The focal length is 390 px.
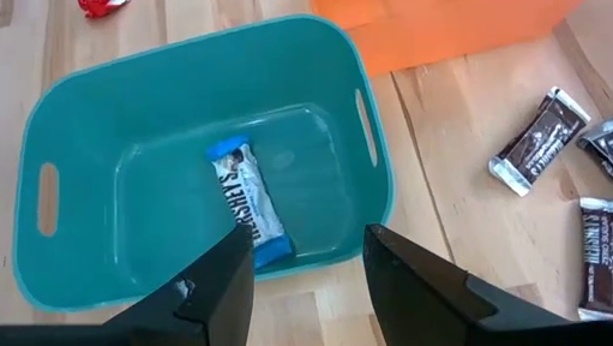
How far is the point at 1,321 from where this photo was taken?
0.27 meters

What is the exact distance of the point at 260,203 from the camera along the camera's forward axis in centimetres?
25.5

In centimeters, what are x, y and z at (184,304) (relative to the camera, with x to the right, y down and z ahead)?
(-1.9, 2.1, 6.0)

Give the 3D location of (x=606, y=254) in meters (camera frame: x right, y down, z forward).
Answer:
(0.169, 0.046, 0.228)

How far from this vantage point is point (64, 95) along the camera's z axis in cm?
23.8

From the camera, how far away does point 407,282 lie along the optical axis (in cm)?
8.3

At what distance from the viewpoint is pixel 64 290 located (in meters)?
0.21

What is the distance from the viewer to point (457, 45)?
10.99 inches

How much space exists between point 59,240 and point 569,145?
327 millimetres

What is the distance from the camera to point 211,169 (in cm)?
28.4

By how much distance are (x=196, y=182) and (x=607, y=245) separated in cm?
26.0

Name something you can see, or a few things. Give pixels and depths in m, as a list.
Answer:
- blue-and-white candy [251,207]: 0.253 m

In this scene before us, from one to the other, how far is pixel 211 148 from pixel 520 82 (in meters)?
0.22

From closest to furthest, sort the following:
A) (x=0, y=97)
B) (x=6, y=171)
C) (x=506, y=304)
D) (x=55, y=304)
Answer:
(x=506, y=304)
(x=55, y=304)
(x=6, y=171)
(x=0, y=97)

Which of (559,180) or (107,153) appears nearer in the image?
(559,180)

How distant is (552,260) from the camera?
9.44 inches

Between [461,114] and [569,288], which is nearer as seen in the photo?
[569,288]

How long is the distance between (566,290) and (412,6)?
227 mm
